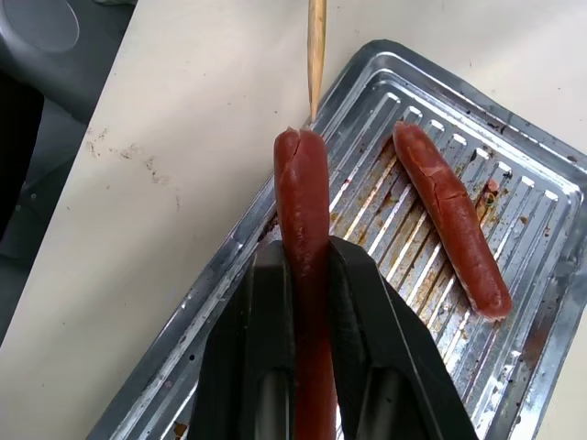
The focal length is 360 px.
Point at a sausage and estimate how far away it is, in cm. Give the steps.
Position in the image: (441, 190)
Edges: (407, 124), (503, 317)
Apparent size = √((503 - 407)² + (317 - 124)²) = 216 px
Actual size ≈ 9.3 cm
Distance from the camera = focal length × actual size / apparent size = 360 × 9.3 / 216 = 15.5 cm
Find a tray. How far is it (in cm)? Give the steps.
Position in the image: (504, 364)
Edges: (357, 53), (568, 346)
Apparent size = √((568 - 357)² + (346 - 53)²) = 361 px
Actual size ≈ 16.5 cm
Distance from the camera = focal length × actual size / apparent size = 360 × 16.5 / 361 = 16.5 cm
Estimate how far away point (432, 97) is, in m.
0.185
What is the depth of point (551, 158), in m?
0.181
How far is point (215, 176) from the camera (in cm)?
16.6
